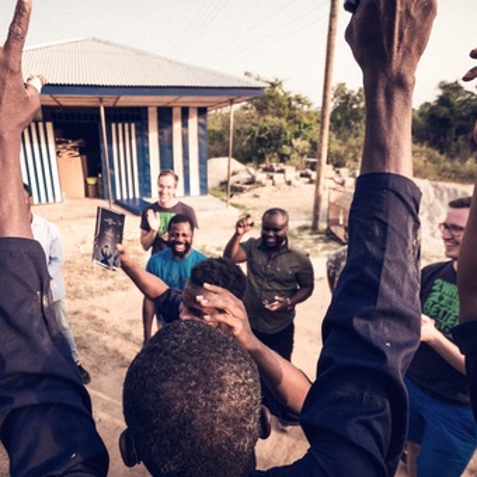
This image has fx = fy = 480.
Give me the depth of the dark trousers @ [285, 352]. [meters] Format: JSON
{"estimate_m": 4.16}
